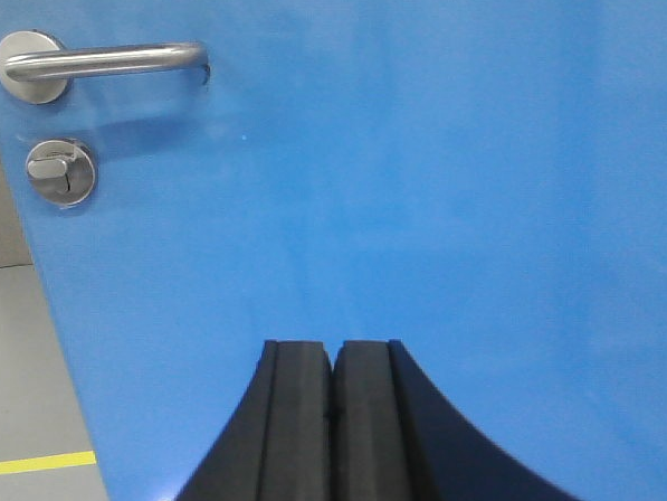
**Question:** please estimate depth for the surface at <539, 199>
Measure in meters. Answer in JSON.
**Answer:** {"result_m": 0.488}

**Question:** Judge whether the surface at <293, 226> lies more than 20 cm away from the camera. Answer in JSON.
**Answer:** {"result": true}

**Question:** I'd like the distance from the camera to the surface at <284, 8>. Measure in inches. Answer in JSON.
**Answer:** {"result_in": 16.4}

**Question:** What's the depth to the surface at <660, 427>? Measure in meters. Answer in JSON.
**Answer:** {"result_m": 0.590}

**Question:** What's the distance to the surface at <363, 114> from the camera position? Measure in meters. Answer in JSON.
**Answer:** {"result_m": 0.451}

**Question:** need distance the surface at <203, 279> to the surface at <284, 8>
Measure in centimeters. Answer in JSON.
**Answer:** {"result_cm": 23.6}

